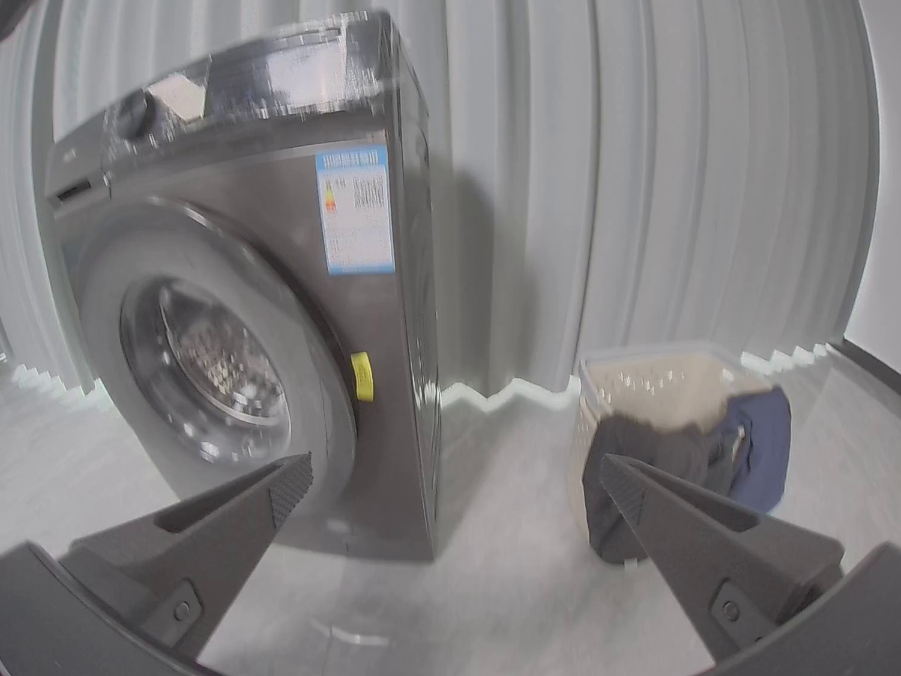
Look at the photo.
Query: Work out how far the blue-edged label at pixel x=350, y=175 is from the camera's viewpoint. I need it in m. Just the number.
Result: 0.258
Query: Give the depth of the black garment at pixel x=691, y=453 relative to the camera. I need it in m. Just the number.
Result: 0.357
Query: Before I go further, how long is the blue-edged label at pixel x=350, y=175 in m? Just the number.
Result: 0.116
